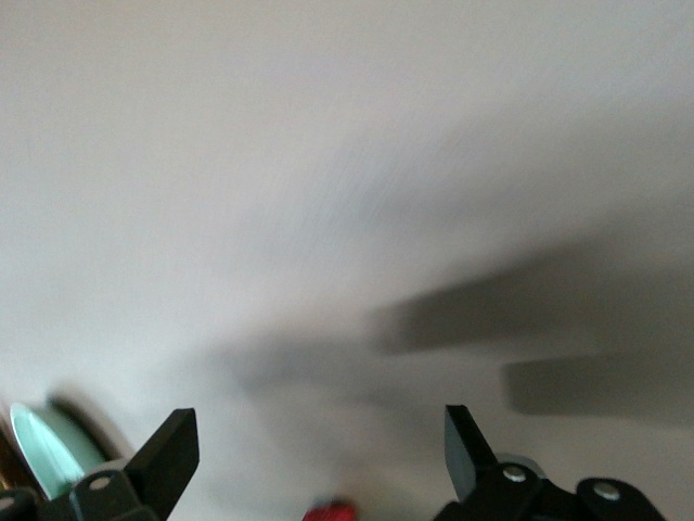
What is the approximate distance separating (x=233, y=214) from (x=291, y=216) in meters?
0.036

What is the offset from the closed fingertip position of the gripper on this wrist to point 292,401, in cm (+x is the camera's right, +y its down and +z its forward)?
(-2.0, 1.5, 6.1)

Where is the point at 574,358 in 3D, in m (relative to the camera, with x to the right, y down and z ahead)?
(0.073, 0.031, 0.136)

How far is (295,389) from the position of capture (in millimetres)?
220

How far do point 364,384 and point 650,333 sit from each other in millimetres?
113

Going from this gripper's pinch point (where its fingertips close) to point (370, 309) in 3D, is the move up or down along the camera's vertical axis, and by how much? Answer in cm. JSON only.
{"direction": "up", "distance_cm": 4.0}

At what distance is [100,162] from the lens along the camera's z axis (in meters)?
0.246

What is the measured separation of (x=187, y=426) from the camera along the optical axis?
0.457 feet

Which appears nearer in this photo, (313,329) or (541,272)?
(541,272)

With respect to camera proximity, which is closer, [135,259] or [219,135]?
[219,135]

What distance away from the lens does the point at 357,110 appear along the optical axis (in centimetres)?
14.7

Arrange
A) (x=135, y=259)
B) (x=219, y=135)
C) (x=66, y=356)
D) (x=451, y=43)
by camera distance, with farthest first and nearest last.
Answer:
(x=66, y=356), (x=135, y=259), (x=219, y=135), (x=451, y=43)

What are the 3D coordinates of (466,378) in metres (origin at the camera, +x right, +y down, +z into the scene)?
(0.045, 0.044, 0.160)

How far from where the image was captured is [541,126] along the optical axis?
11.8 cm

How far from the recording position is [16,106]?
27.4 centimetres

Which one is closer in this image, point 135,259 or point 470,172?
point 470,172

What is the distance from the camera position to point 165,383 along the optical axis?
29.9cm

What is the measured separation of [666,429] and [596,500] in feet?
0.179

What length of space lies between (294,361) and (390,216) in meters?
0.099

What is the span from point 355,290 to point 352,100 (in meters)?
0.074

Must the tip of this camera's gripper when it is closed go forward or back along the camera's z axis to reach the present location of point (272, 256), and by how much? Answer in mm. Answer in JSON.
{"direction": "forward", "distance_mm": 32}

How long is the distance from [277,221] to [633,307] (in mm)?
136

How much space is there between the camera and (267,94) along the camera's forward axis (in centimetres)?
16.5

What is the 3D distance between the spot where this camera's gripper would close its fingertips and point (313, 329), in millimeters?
44

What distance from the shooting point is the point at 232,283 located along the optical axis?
219mm

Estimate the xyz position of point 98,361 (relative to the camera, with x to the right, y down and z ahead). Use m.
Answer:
(-0.213, 0.085, 0.353)

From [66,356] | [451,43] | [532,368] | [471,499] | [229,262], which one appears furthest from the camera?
[66,356]
